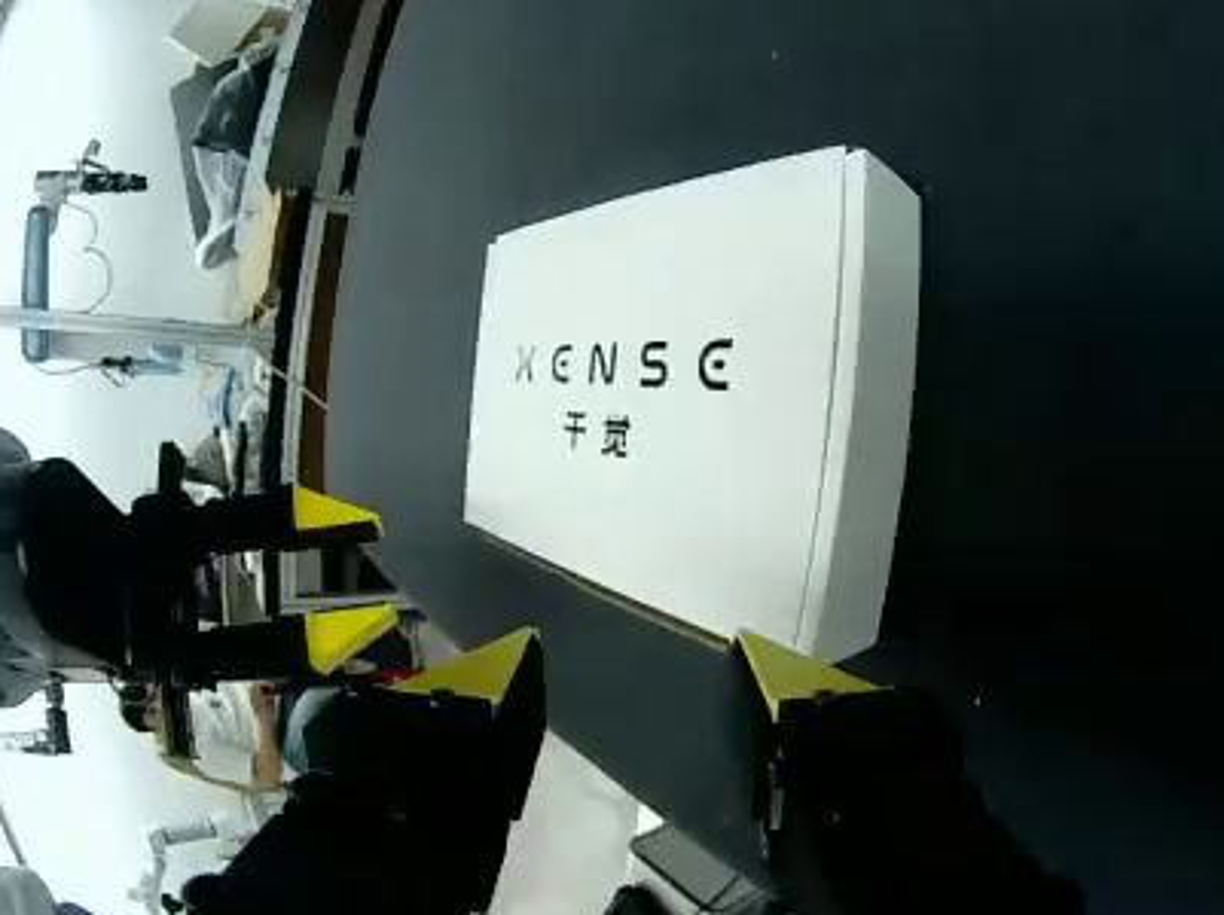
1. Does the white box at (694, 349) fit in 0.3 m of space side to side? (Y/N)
Y
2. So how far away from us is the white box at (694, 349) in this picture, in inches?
7.8 in
